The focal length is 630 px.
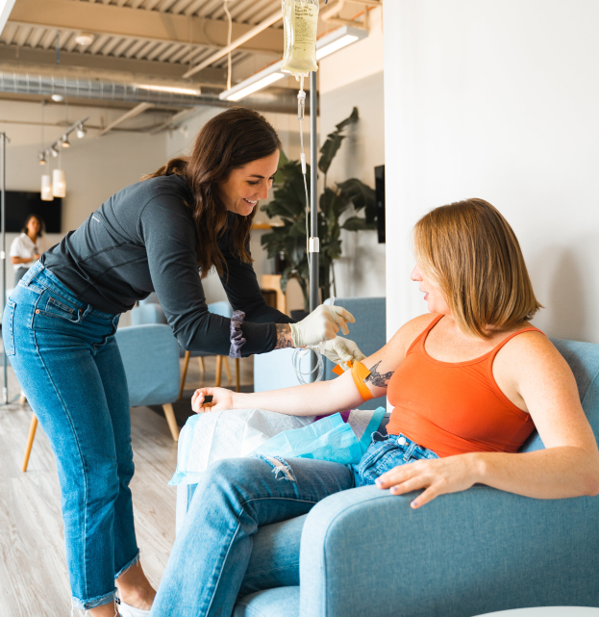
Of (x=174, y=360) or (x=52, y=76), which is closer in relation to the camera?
(x=174, y=360)

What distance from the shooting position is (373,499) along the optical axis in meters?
0.93

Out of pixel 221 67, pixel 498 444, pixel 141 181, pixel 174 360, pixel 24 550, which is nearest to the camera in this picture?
pixel 498 444

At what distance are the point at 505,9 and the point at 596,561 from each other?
1.25 meters

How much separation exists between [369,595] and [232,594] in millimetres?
283

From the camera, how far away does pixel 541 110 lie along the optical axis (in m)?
1.45

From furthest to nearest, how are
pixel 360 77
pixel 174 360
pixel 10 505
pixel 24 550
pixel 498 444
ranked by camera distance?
pixel 360 77 > pixel 174 360 > pixel 10 505 > pixel 24 550 > pixel 498 444

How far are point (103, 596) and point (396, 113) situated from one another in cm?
156

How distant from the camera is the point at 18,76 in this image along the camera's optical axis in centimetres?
546

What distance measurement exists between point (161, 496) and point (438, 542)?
1943mm

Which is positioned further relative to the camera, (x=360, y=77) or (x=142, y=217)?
(x=360, y=77)

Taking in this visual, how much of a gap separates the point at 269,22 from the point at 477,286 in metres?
3.88

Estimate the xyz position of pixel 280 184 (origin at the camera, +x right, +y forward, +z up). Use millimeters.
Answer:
(-163, 5312, 1048)

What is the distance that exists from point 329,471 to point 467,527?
42cm

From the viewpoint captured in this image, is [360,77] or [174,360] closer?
[174,360]

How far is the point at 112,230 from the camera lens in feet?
4.71

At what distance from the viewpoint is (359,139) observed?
16.8 feet

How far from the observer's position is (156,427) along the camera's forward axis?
3818 mm

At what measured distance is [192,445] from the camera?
1.46 metres

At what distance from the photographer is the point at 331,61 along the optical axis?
17.7ft

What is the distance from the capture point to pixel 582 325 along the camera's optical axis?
4.59 feet

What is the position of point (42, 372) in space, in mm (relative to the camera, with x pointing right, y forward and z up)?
(-583, 1428, -146)

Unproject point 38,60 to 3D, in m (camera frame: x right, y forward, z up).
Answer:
(-2.94, 7.09, 2.80)
